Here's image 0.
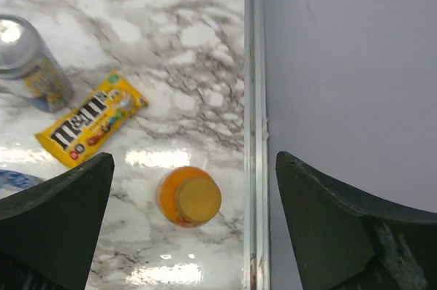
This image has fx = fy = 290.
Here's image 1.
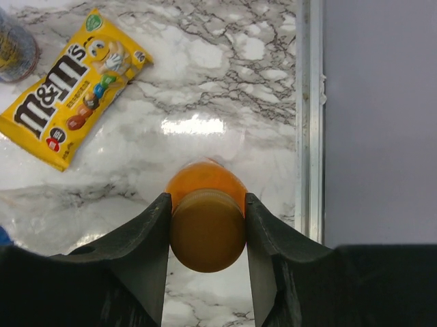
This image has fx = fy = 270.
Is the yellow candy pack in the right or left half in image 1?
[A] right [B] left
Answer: B
